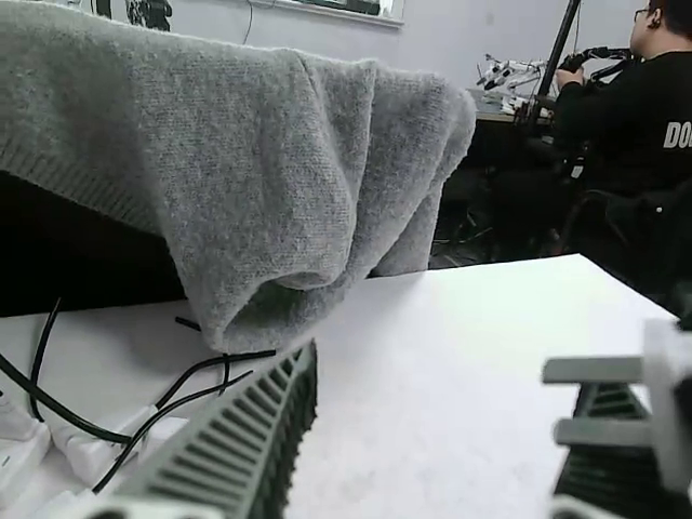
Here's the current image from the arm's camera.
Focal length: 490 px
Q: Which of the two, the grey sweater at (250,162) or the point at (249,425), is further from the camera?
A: The grey sweater at (250,162)
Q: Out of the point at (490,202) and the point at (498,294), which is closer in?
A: The point at (498,294)
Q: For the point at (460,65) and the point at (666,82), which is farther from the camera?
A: The point at (460,65)
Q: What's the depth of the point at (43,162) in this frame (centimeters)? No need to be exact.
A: Approximately 37 centimetres
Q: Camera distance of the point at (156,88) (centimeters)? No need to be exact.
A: Approximately 33 centimetres
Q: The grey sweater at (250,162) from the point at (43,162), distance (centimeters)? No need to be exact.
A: Approximately 16 centimetres
